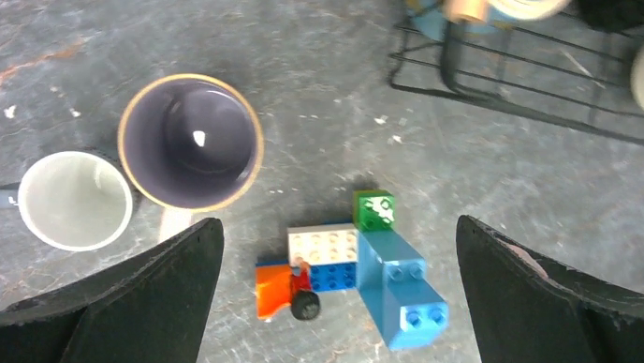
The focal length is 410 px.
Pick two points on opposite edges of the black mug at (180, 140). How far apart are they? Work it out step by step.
True size ≈ 8.6 cm
Edges: (118, 128), (262, 156)
Size in pixels = √((262 - 118)² + (156 - 128)²) = 147 px
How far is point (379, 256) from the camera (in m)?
0.306
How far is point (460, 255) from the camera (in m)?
0.144
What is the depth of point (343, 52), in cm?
37.5
